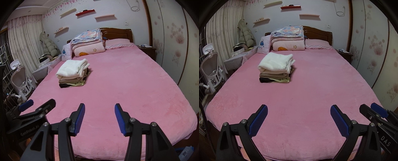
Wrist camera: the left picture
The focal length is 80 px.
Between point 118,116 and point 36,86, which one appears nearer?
point 118,116

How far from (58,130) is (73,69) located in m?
0.622

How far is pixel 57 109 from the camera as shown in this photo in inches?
18.31

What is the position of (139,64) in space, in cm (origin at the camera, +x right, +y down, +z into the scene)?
(44.3, -22.1, 74.2)

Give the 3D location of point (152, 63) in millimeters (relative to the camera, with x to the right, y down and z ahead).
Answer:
(618, -253, 722)

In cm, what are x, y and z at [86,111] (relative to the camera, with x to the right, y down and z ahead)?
(-7.4, 15.3, 41.4)

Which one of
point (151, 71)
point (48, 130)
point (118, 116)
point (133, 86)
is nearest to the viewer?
point (48, 130)

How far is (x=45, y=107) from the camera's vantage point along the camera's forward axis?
0.099 meters

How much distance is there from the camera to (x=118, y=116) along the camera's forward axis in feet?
0.343

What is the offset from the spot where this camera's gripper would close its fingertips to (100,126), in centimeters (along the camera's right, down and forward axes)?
(0.4, 16.2, 19.6)

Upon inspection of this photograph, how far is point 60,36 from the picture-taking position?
5.668ft

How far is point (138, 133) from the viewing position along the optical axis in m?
0.060

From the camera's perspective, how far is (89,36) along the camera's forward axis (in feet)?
4.020

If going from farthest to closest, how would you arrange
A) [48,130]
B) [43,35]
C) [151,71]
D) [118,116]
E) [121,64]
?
[43,35] > [121,64] > [151,71] > [118,116] > [48,130]

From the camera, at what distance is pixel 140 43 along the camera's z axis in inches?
66.09

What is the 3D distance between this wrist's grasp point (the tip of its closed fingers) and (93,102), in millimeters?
346

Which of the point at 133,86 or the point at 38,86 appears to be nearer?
the point at 133,86

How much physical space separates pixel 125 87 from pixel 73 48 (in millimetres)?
1343

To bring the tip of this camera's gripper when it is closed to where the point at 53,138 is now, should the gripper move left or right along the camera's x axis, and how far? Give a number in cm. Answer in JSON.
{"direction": "left", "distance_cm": 5.8}

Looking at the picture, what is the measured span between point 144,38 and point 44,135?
2.404 metres

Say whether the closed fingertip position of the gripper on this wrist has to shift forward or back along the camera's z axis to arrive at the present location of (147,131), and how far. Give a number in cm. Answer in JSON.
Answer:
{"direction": "back", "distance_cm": 6.4}

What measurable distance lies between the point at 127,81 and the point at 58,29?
7.661 ft

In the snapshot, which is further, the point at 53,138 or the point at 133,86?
the point at 133,86

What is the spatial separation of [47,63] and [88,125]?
1685 mm

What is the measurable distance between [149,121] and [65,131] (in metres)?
0.375

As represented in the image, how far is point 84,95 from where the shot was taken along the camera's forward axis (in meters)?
0.531

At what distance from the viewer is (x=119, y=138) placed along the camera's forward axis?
0.851 ft
